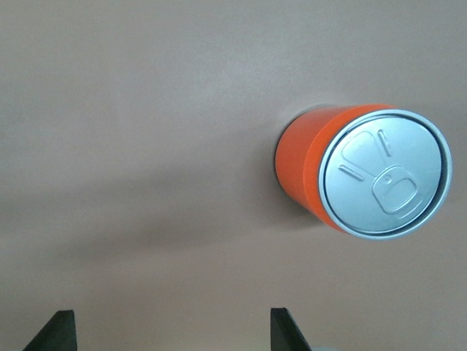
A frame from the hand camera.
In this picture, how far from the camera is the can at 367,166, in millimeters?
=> approx. 405mm
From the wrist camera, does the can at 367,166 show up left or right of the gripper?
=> right
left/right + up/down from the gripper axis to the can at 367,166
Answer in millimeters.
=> 225mm right; 64mm up
